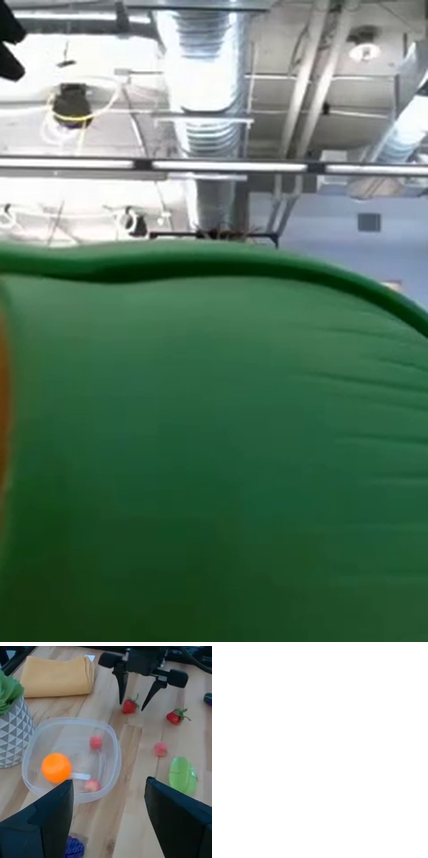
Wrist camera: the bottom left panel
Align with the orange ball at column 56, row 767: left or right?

left

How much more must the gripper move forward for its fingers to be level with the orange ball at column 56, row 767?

approx. 20 centimeters

